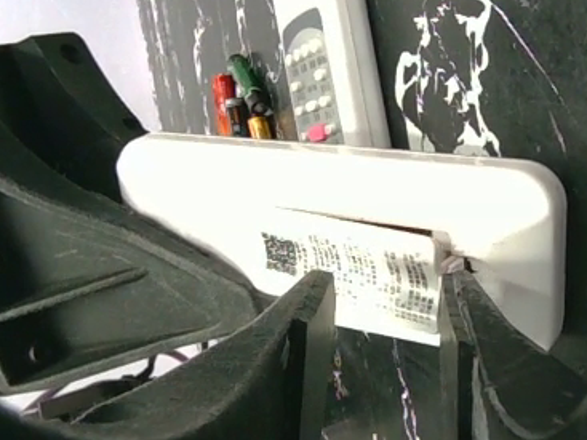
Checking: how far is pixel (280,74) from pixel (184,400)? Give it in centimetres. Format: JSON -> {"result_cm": 27.0}
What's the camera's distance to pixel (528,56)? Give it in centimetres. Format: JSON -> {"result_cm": 15.5}
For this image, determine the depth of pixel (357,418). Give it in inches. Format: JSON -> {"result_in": 13.3}
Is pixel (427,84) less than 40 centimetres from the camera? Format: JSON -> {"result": true}
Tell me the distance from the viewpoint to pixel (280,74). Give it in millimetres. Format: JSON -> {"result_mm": 336}
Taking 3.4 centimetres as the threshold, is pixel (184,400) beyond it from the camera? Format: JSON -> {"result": true}
